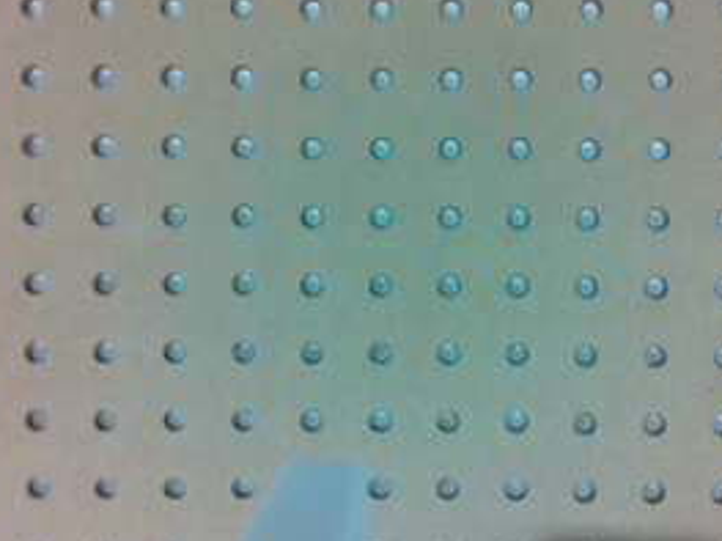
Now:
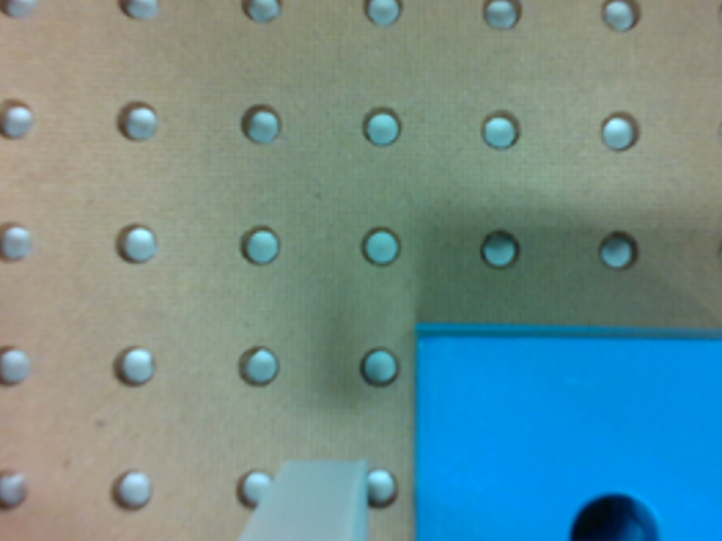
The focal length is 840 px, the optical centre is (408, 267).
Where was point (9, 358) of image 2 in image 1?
out of view
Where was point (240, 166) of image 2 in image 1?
[436, 513]
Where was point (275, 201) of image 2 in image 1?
[456, 533]
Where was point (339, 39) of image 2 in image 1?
[491, 441]
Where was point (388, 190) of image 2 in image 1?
[520, 526]
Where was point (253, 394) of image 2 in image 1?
out of view
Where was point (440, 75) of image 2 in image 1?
[549, 460]
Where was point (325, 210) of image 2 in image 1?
[484, 537]
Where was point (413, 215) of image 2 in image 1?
[534, 540]
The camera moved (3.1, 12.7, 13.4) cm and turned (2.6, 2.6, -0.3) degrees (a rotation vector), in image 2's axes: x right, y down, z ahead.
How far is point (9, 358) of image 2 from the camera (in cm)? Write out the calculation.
Match in image 1: out of view, so can't triangulate
Depth by eye: about 17.4 cm
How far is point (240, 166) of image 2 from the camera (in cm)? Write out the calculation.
Match in image 1: (436, 513)
Lens distortion: small
Corrected for the turn = (436, 513) rotated by (-2.6, -2.6, 0.3) degrees = (397, 555)
Parallax in y = 555 - 166 = 389 px
Pixels from centre = 555 - 267 = 288 px
Depth = (focal length * move down - pixels from centre * move ahead) / parallax = (840 * 12.7 - 288 * 13.4) / 389 = (10668 - 3859.2) / 389 = 6808.8 / 389 = 17.5 cm
